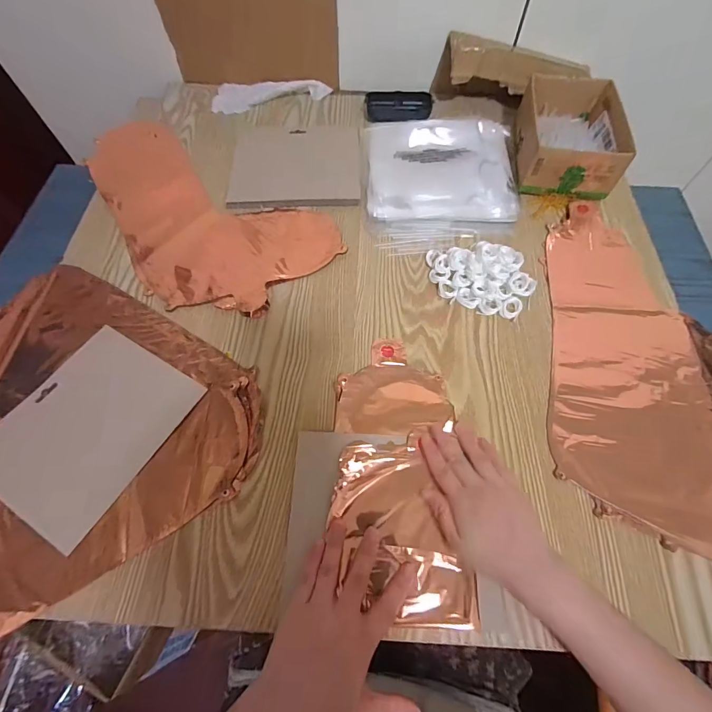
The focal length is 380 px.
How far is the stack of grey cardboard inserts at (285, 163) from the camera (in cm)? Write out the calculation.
Edges: (231, 169), (361, 166)
Real size: about 19.4 cm
Size in the image = sqrt((361 - 231)^2 + (169 - 166)^2) = 130 px
Depth = focal length * real size / size in the image = 380 * 19.4 / 130 = 56.7 cm
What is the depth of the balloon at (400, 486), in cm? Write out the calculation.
Edges: (377, 340), (413, 626)
Real size: about 29.2 cm
Size in the image = sqrt((413 - 377)^2 + (626 - 340)^2) = 288 px
Depth = focal length * real size / size in the image = 380 * 29.2 / 288 = 38.5 cm
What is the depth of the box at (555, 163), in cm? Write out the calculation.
Edges: (576, 78), (576, 198)
Real size: about 17.7 cm
Size in the image = 198 - 78 = 120 px
Depth = focal length * real size / size in the image = 380 * 17.7 / 120 = 56.0 cm
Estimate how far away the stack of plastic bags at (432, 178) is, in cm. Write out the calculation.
Edges: (363, 180), (514, 180)
Real size: about 22.4 cm
Size in the image = 514 - 363 = 151 px
Depth = focal length * real size / size in the image = 380 * 22.4 / 151 = 56.4 cm
